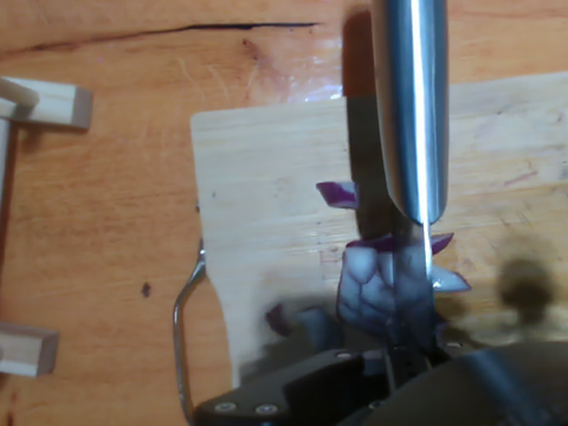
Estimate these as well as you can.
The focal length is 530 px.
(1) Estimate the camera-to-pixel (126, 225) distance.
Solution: About 11 inches from the camera.
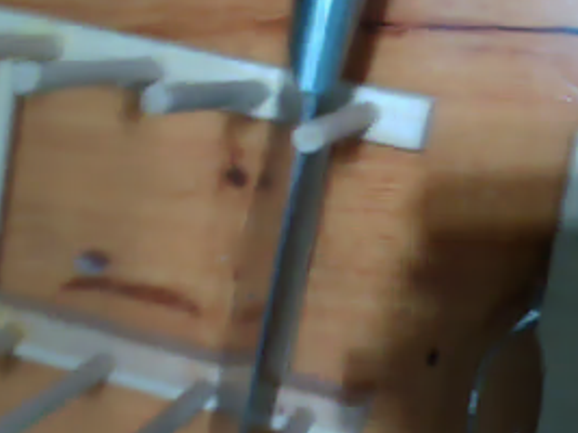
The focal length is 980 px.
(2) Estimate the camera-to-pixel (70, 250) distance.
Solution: About 17 inches from the camera.
